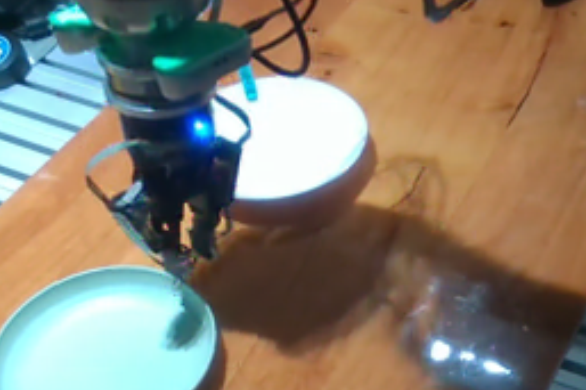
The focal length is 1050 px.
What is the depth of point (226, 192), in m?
0.93
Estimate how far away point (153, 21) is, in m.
0.75
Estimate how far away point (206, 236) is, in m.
0.94
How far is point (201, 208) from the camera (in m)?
0.93
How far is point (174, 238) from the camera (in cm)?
89.8
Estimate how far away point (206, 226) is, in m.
0.93
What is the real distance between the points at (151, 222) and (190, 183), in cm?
4.9
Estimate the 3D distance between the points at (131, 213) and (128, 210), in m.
0.003
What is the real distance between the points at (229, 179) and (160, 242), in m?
0.08
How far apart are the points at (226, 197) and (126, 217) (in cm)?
11.3
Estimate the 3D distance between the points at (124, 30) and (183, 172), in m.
0.15
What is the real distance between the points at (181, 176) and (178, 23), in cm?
15.3
